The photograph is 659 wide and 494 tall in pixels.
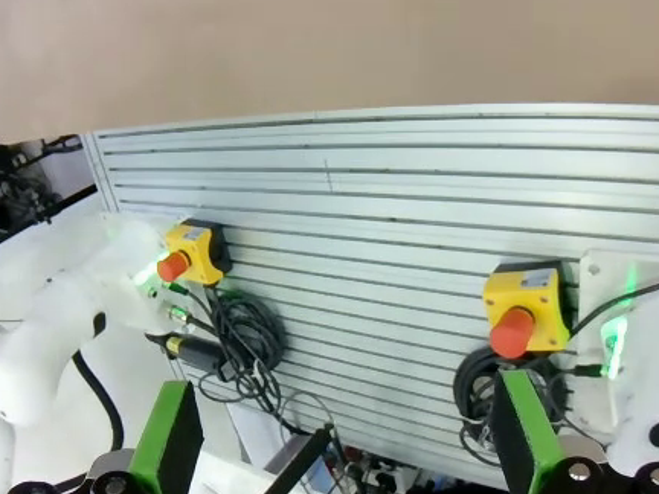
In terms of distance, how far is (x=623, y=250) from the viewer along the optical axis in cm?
49.4

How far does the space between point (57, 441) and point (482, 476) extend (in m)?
0.889

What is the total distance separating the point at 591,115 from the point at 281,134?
364 mm

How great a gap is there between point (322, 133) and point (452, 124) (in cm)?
16.2

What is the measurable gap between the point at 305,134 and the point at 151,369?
747 millimetres

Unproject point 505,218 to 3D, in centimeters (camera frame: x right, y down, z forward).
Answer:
(18.2, -2.9, 55.5)

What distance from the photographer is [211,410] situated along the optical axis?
1.087m

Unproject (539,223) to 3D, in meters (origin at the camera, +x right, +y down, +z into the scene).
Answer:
(0.213, -0.023, 0.535)

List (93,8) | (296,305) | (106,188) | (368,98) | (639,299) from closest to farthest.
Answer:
(368,98) < (639,299) < (93,8) < (296,305) < (106,188)

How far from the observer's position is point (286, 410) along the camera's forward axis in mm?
971

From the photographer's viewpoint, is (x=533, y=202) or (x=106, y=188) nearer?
(x=533, y=202)

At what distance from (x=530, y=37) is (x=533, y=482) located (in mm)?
303

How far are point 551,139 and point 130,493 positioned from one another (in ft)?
1.591

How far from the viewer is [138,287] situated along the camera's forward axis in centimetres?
84.4

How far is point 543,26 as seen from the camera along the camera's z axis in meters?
0.317

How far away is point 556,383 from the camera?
594mm

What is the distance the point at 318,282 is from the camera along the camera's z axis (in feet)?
2.502

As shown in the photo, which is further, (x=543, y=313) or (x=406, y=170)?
(x=406, y=170)

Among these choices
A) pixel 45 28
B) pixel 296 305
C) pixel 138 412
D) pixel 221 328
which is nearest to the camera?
pixel 45 28

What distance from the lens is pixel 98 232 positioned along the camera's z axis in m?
1.107

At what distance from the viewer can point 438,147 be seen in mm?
556

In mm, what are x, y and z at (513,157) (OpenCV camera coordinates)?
(179, -86, 516)

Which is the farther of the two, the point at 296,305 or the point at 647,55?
the point at 296,305
